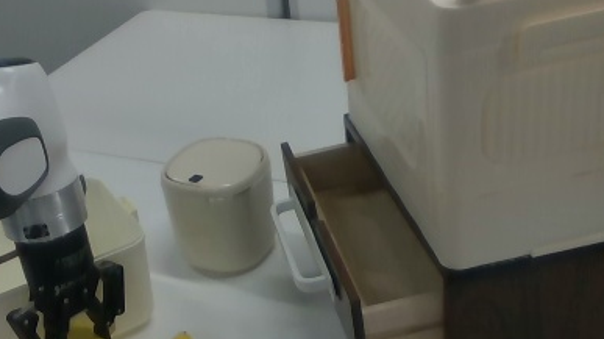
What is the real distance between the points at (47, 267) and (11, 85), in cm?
19.5
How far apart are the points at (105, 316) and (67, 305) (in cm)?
6.0
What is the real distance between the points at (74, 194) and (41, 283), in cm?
10.2
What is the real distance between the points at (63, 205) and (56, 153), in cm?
5.2
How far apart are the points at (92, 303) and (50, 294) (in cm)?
5.3
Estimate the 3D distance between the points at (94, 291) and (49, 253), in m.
0.083
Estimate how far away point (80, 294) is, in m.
1.026
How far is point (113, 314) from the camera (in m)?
1.069
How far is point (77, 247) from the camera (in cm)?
98.1
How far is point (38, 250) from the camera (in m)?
0.964
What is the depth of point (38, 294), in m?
0.993
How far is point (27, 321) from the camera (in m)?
0.982
